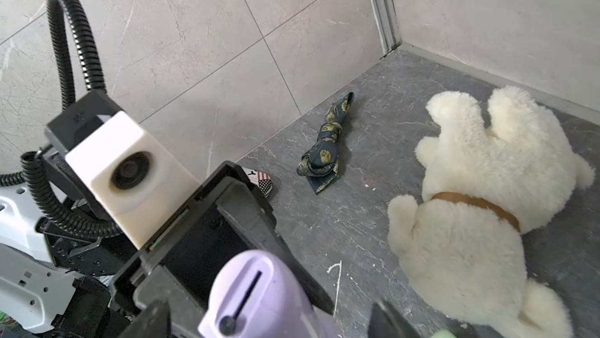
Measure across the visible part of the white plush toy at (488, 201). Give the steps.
Real size ~ 23.2 cm
Edge pixels: (473, 323), (504, 87)
Apparent size = sqrt((504 - 473)**2 + (323 - 87)**2) = 238 px
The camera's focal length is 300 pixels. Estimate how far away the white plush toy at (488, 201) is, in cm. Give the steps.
Distance from the camera = focal length * real size / apparent size = 300 * 23.2 / 238 = 29.2 cm
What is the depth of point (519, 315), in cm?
28.5
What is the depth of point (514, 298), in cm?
27.8
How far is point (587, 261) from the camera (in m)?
0.307
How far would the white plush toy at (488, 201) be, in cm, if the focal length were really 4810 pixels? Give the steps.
Distance from the camera = focal length * real size / apparent size = 4810 * 23.2 / 238 = 468.9 cm
